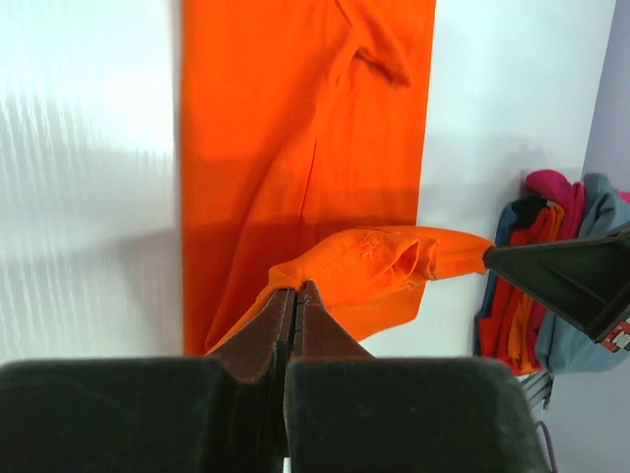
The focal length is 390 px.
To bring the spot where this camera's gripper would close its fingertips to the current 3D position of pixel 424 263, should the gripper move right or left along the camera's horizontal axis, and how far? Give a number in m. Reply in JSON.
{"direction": "right", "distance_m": 0.066}

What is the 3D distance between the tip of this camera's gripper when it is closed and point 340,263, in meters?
0.029

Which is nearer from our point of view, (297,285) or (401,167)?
(297,285)

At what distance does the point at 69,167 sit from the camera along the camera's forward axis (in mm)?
173

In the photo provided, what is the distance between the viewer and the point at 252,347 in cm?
8.4

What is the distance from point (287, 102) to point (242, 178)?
2.14 inches

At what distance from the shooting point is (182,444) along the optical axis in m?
0.033

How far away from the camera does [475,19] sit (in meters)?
0.346

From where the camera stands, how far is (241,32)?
0.205 m

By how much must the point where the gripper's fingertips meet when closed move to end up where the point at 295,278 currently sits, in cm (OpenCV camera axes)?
(-0.2, -0.5, -0.6)

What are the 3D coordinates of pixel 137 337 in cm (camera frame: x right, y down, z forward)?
(-9.8, 5.3, 20.9)

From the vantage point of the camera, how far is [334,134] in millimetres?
261

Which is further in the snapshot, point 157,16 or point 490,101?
point 490,101

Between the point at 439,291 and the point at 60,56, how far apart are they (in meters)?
0.363

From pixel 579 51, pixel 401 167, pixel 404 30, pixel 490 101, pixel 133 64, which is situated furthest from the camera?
pixel 579 51

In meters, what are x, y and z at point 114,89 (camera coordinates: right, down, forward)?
(-0.095, -0.071, 0.178)

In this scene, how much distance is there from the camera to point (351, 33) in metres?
0.243

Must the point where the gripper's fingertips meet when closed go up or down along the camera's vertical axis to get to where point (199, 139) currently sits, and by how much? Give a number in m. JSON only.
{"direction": "up", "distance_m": 0.073}

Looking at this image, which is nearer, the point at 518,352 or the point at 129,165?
the point at 129,165

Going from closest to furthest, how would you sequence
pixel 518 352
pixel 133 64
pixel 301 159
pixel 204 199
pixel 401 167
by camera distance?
pixel 133 64 < pixel 204 199 < pixel 301 159 < pixel 401 167 < pixel 518 352

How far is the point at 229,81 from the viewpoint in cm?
20.7

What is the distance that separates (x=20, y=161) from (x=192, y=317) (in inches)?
4.45

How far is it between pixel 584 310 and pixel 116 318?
28.7 cm

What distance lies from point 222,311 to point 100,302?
6.4cm

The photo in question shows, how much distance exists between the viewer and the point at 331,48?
0.239 metres

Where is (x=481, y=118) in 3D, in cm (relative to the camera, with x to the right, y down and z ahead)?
(16.6, -12.4, 38.7)

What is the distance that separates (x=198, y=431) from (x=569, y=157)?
2.196 ft
